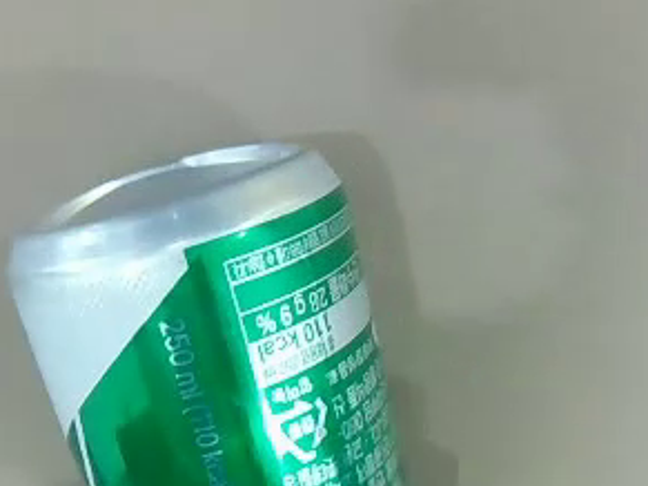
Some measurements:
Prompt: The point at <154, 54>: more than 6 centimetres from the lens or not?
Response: yes

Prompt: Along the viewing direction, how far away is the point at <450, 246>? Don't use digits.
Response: fourteen centimetres

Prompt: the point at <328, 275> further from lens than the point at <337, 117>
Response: no

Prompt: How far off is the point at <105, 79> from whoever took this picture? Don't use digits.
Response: fourteen centimetres

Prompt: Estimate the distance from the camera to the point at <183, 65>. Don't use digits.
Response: fourteen centimetres

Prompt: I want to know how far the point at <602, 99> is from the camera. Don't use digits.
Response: fourteen centimetres

